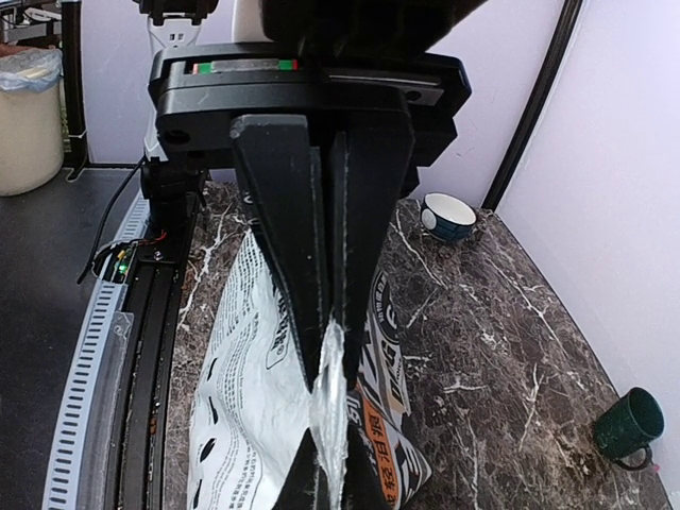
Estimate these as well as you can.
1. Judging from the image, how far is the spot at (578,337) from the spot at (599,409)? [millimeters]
162 millimeters
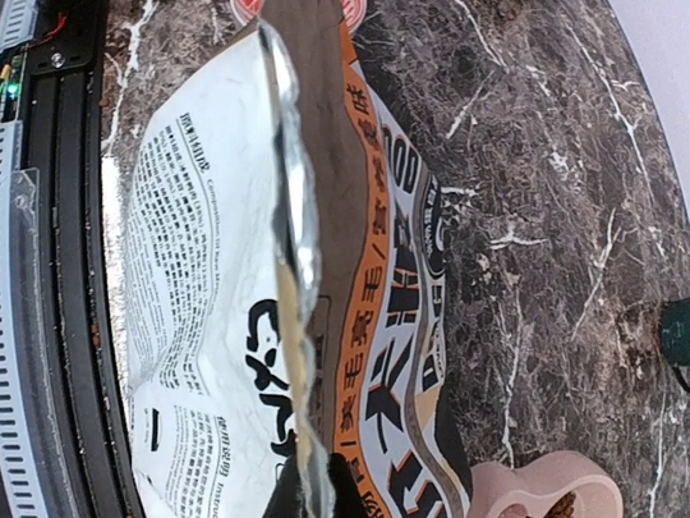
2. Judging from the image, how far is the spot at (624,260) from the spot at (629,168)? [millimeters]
123 millimeters
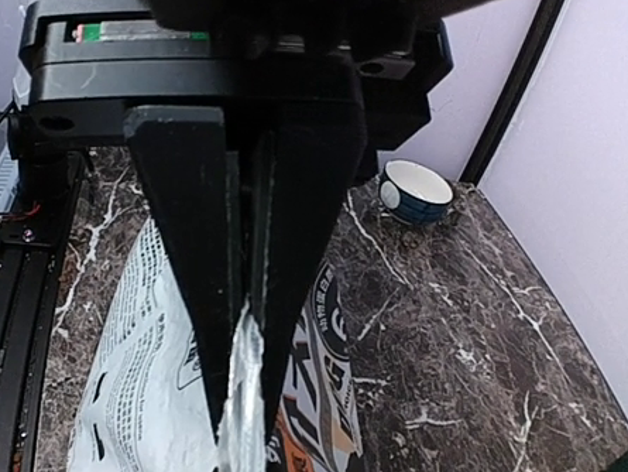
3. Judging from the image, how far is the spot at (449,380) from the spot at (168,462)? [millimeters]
445 millimeters
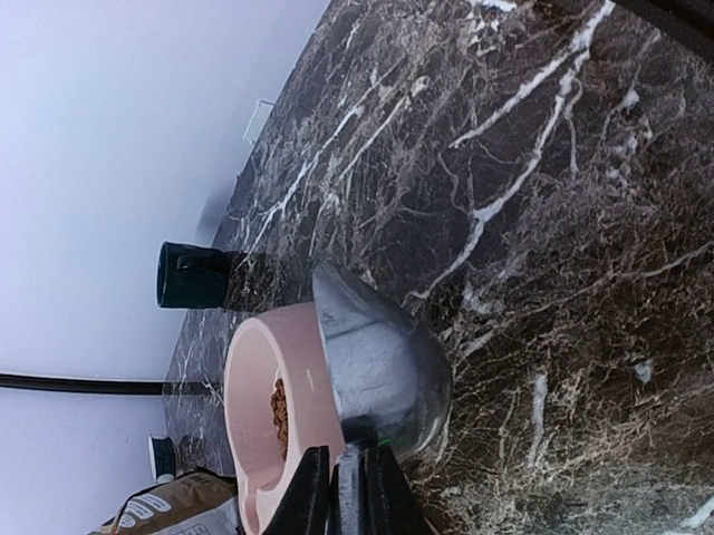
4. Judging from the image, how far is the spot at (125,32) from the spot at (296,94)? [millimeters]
216 millimeters
